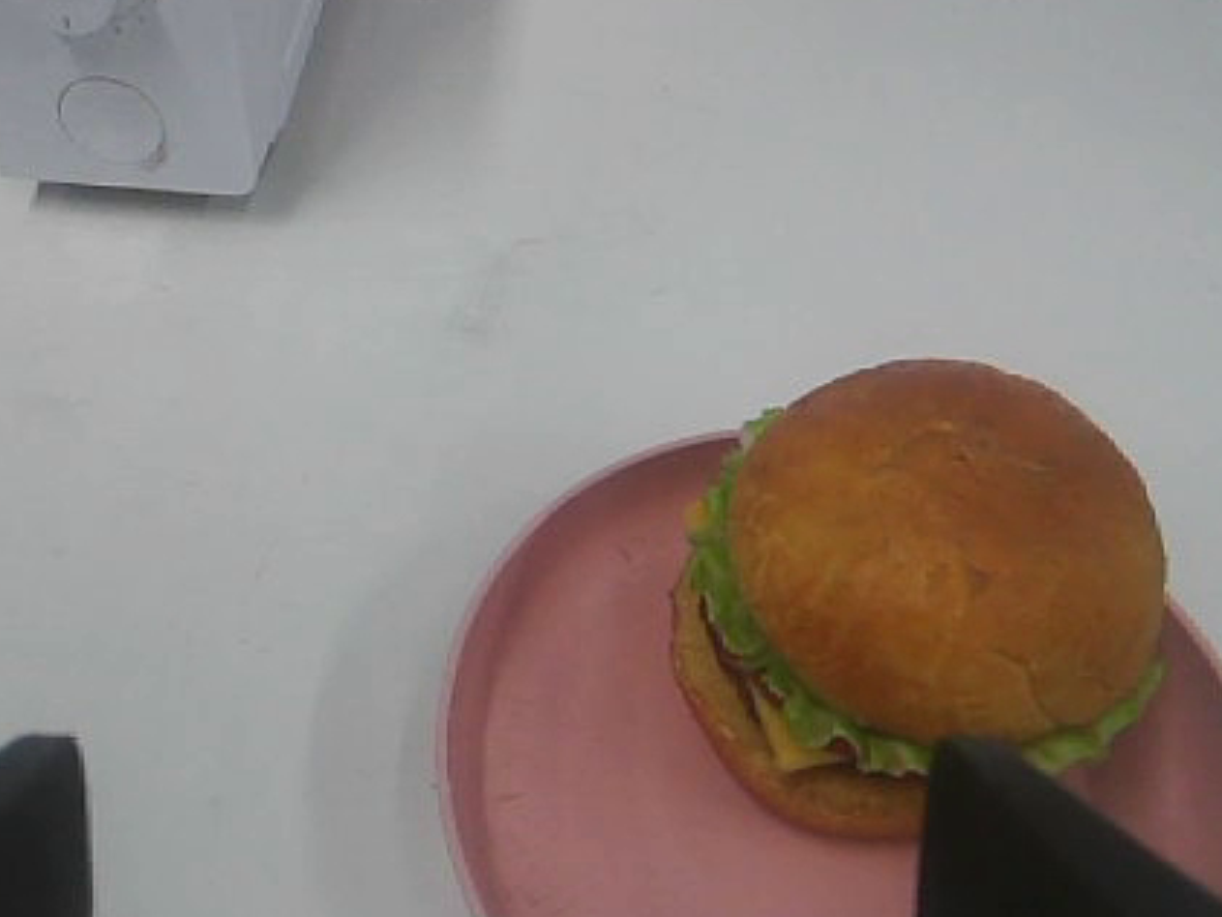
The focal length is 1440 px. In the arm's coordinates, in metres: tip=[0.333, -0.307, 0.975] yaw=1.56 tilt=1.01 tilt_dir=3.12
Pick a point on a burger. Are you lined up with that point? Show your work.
Burger: at (924, 590)
Where the gripper would land if lowered vertically: below the image
Error right in the image ~ 0.098 m
Error up in the image ~ 0.118 m
Image right, in the arm's axes = (cos(yaw), sin(yaw)) = (cos(1.56), sin(1.56)) = (0.011, 1.000)
Image up, in the arm's axes = (-sin(yaw), cos(yaw)) = (-1.000, 0.011)
Move = error right * image right + error up * image up = 0.098 * (0.011, 1.000) + 0.118 * (-1.000, 0.011) = (-0.117, 0.099) m
Target = tip + move = (0.333, -0.307) + (-0.117, 0.099) = (0.216, -0.208) m
Length of the move = sqrt((-0.117)**2 + 0.099**2) = 0.153 m
Lined up (within 0.02 m)? 0.153 >= 0.02, so no
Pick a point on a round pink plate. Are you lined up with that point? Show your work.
Round pink plate: at (599, 892)
Where the gripper would land if lowered vertically: below the image
Error right in the image ~ 0.033 m
Error up in the image ~ 0.085 m
Image right, in the arm's axes = (cos(yaw), sin(yaw)) = (cos(1.56), sin(1.56)) = (0.011, 1.000)
Image up, in the arm's axes = (-sin(yaw), cos(yaw)) = (-1.000, 0.011)
Move = error right * image right + error up * image up = 0.033 * (0.011, 1.000) + 0.085 * (-1.000, 0.011) = (-0.085, 0.034) m
Target = tip + move = (0.333, -0.307) + (-0.085, 0.034) = (0.248, -0.273) m
Length of the move = sqrt((-0.085)**2 + 0.034**2) = 0.092 m
Lined up (within 0.02 m)? 0.092 >= 0.02, so no
